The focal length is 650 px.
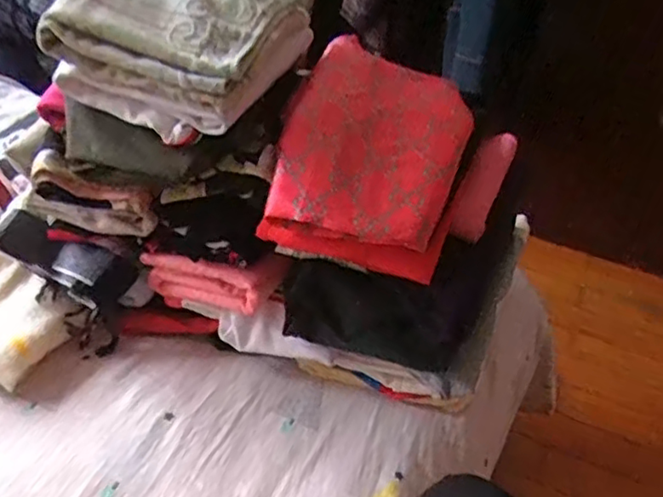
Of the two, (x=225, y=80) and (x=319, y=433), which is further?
(x=319, y=433)

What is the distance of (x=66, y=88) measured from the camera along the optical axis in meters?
0.618

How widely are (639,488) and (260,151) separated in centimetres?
100.9

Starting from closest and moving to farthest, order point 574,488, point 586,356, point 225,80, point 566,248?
point 225,80 < point 574,488 < point 586,356 < point 566,248

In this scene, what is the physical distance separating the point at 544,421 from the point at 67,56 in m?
1.040

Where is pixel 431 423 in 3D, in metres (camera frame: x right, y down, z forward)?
(0.111, 0.195, 0.720)

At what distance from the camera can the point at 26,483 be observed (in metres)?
0.599

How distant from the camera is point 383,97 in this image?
72.9 cm

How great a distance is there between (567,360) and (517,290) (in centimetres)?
47.9

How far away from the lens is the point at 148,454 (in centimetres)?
63.8

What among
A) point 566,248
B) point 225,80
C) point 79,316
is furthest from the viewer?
point 566,248

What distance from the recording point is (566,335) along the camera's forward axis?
1.473m

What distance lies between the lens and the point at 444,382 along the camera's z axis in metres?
0.670

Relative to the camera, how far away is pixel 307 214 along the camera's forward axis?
58.3 centimetres

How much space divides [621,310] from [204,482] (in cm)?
129.0

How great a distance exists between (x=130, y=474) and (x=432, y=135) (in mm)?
445

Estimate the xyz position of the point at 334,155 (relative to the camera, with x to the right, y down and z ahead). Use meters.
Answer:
(0.003, -0.087, 0.605)

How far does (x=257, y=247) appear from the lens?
2.214 feet

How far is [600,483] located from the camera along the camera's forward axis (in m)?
1.200

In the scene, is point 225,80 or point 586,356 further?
point 586,356

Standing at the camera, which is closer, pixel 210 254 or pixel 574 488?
pixel 210 254

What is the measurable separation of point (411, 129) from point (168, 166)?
247mm

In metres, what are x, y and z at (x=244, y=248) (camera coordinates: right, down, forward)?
(-0.091, -0.001, 0.679)
